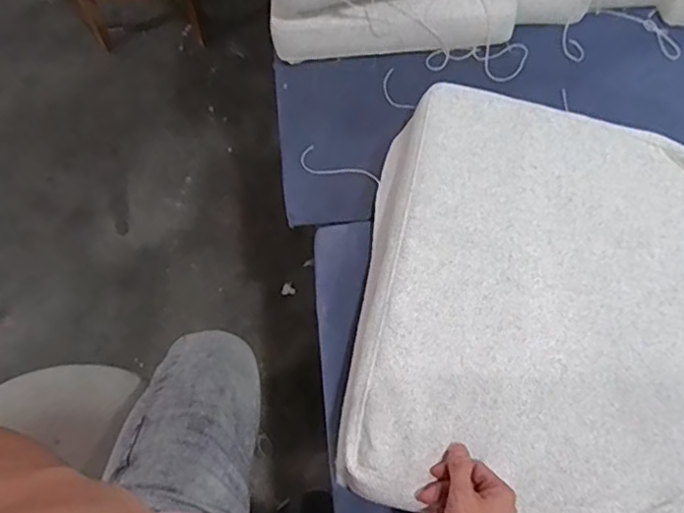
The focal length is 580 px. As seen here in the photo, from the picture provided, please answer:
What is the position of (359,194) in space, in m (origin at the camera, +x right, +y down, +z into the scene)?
(0.025, -0.085, 0.798)

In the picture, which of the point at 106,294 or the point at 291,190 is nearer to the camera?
the point at 291,190

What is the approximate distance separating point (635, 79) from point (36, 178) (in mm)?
1459

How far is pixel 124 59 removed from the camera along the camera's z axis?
176.8 centimetres

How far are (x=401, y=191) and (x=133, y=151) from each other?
3.794 feet

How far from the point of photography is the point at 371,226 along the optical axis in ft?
2.590

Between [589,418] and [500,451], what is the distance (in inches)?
4.17

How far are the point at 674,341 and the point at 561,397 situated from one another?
15.2cm

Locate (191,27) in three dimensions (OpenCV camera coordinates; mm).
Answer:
(-459, -702, 1797)

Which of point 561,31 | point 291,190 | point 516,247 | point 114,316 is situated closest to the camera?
point 516,247

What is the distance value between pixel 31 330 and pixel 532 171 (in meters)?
1.262

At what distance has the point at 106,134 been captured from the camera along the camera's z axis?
1670mm

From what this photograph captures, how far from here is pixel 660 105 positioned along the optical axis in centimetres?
87.8

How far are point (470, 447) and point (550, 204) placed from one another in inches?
12.02

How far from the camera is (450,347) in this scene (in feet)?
2.087

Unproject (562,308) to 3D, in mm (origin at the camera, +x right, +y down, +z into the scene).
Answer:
(253, 59, 656)

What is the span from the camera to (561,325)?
0.650 m

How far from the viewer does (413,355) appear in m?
0.629

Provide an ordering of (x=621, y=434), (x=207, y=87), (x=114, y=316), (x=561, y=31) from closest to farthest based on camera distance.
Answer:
1. (x=621, y=434)
2. (x=561, y=31)
3. (x=114, y=316)
4. (x=207, y=87)

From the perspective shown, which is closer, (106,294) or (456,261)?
(456,261)

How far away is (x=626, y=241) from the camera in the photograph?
690 millimetres

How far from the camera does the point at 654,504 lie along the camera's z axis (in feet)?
1.920

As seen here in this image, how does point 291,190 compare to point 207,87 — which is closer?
point 291,190
